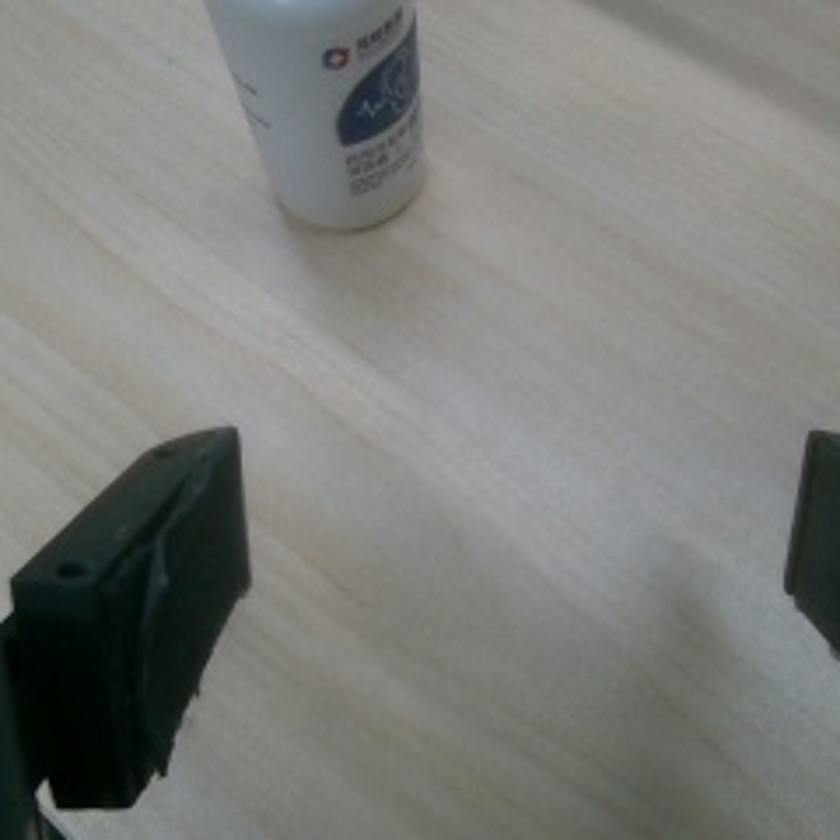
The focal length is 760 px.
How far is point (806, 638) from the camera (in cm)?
11.7
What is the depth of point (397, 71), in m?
0.116
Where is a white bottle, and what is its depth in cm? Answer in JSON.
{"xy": [320, 54], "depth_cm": 10.6}
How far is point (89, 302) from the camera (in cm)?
14.0
